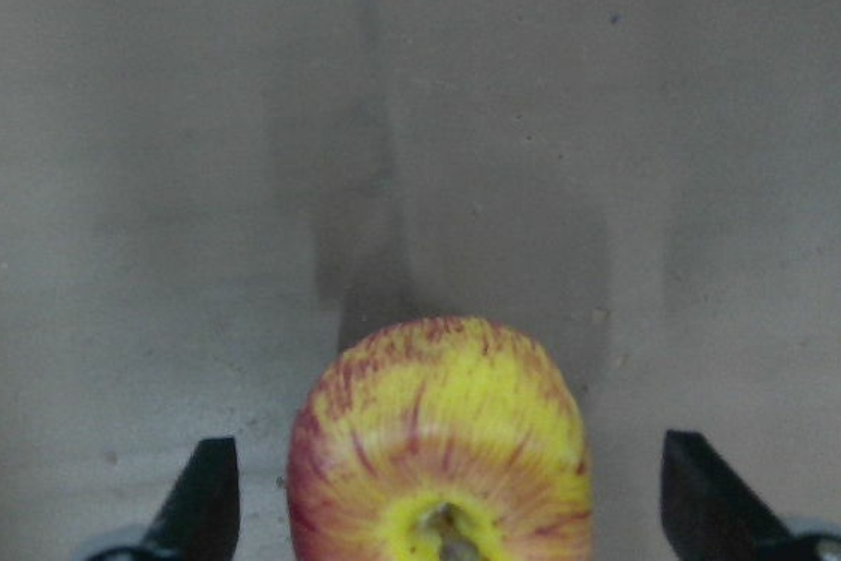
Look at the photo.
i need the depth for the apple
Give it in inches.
4.9
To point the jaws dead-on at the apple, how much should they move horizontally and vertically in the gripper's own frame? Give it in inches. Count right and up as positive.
[-0.1, 0.7]
